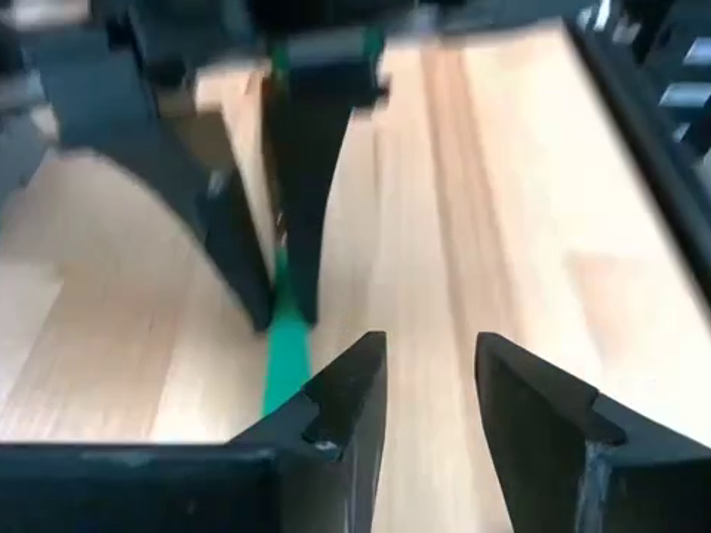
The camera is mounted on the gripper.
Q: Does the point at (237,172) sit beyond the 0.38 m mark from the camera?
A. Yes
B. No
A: B.
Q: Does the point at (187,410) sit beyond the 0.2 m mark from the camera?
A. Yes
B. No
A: B.
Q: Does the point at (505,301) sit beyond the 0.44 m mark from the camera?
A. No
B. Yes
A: A.
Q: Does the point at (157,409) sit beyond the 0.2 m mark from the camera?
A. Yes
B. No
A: B.
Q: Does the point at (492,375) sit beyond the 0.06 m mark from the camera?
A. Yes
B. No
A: A.
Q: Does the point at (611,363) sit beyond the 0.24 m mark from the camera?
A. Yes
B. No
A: B.
